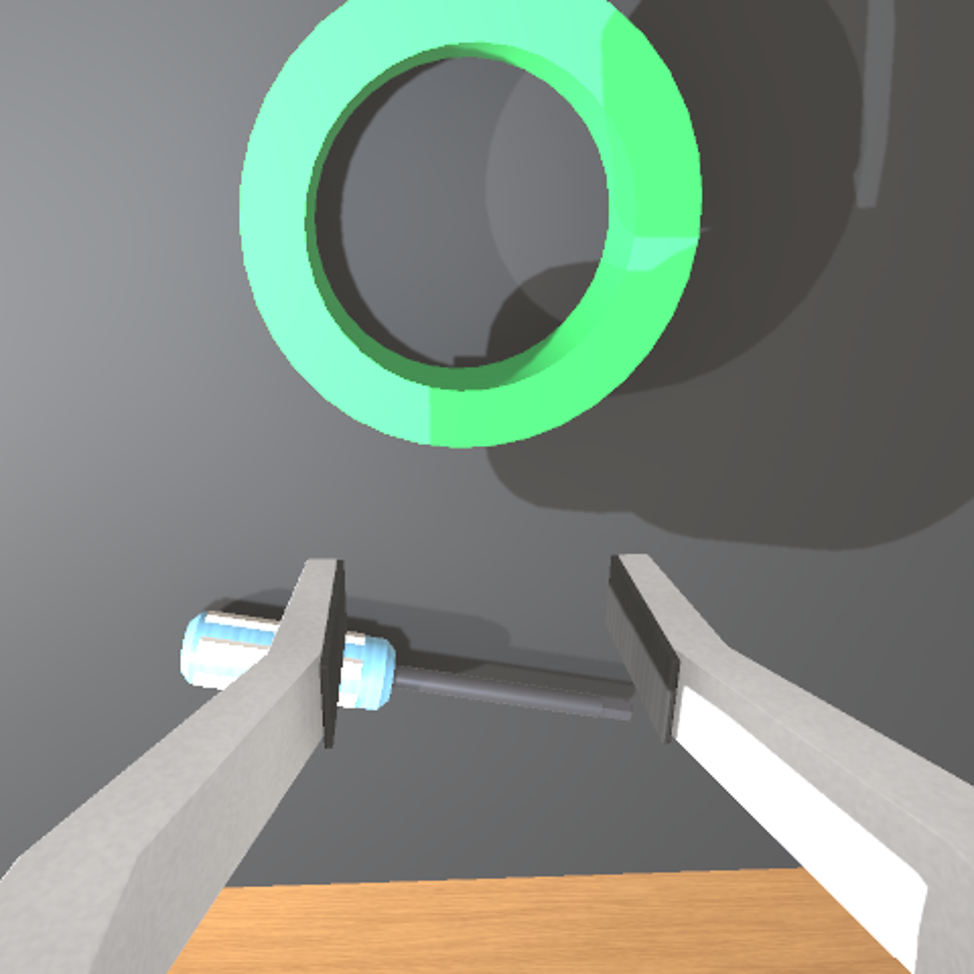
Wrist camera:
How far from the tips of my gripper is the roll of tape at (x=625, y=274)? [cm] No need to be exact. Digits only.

11

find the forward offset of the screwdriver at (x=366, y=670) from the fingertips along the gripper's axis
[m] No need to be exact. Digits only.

0.10

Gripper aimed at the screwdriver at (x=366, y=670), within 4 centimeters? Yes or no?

No.

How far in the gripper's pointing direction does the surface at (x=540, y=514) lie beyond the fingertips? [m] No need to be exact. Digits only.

0.12

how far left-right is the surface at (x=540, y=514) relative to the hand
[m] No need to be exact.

0.03 to the right

